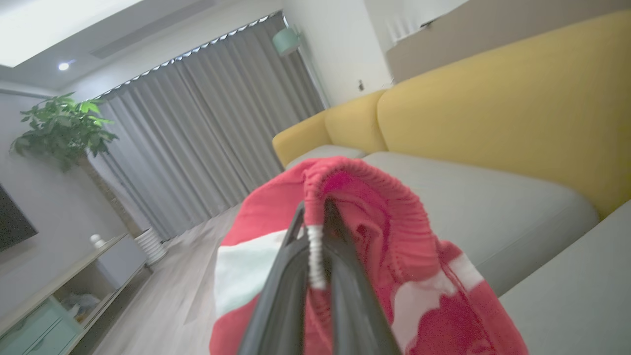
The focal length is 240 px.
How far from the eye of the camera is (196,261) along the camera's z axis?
2.198 m

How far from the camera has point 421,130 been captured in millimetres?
1134

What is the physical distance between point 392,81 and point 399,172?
950 mm

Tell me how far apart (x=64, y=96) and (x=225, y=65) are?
172.5 cm

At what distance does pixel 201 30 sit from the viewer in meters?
2.932

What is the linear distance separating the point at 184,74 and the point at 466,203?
3.524 meters

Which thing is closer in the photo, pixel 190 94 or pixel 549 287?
pixel 549 287

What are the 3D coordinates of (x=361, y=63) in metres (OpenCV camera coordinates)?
(0.374, -1.019, 1.952)

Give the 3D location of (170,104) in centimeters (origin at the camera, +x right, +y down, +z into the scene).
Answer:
(-188.0, -109.6, 308.1)

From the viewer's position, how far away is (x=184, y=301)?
1.641m

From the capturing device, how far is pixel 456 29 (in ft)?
3.467

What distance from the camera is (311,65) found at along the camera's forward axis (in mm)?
3124

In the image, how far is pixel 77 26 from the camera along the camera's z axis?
6.604 ft

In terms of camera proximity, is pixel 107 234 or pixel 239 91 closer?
pixel 107 234

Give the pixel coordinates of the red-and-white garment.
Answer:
(394, 207)

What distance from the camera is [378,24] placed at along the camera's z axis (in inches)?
61.78

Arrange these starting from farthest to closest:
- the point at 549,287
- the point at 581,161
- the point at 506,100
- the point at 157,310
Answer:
the point at 157,310
the point at 506,100
the point at 581,161
the point at 549,287

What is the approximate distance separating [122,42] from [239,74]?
4.269 feet
